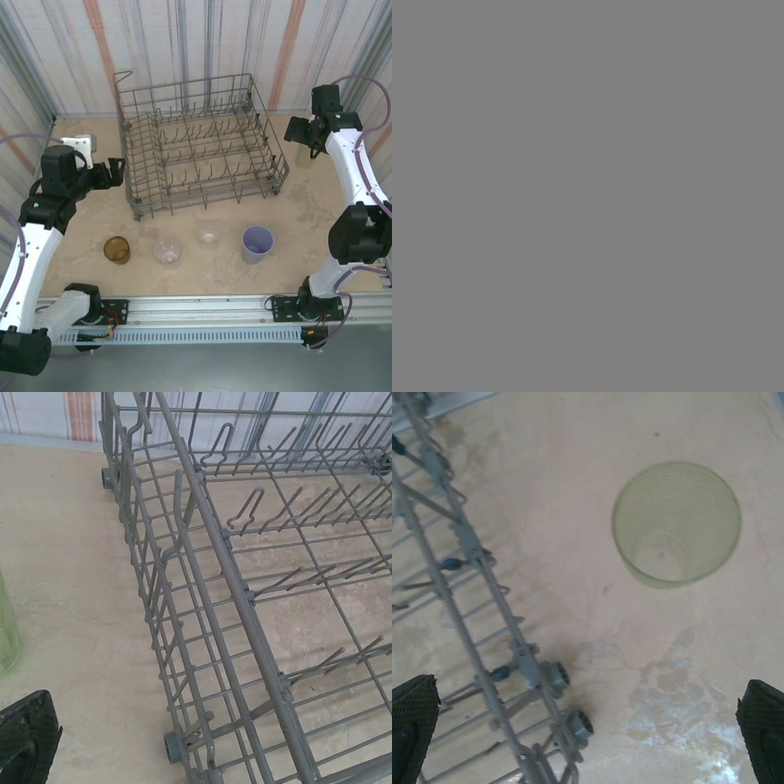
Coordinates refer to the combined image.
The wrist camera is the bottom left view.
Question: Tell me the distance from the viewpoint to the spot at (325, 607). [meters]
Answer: I'd estimate 0.456 meters.

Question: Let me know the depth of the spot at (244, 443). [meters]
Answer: I'd estimate 0.583 meters.

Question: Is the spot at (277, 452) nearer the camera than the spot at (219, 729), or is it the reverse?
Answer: The spot at (219, 729), it seems.

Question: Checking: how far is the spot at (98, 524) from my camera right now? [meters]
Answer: 0.459 meters or so.

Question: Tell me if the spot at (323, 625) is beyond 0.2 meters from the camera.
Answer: yes

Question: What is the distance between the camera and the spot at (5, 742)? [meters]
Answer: That's 0.080 meters.

